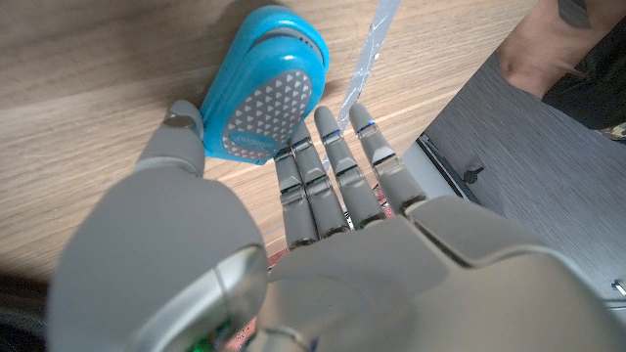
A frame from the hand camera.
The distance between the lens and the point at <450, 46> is 21.3 centimeters.
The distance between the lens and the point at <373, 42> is 15.9 centimeters.
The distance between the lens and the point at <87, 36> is 8.5 centimeters.
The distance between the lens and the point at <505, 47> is 68.3 centimeters.
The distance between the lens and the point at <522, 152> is 117.6 centimeters.
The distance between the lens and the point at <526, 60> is 64.8 centimeters.
